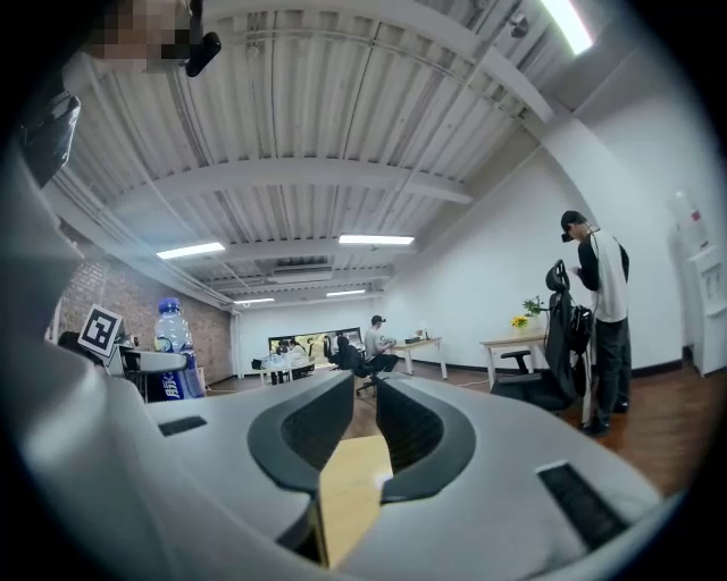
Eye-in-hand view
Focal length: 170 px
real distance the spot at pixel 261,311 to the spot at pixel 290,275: 2.3 metres.
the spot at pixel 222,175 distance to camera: 1.2 metres.
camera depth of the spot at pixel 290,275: 3.5 metres.
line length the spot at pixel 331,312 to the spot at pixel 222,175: 4.5 metres.
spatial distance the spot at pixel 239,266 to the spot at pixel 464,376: 5.0 metres.
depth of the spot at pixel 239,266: 3.4 metres.
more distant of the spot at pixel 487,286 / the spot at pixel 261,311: The spot at pixel 261,311.
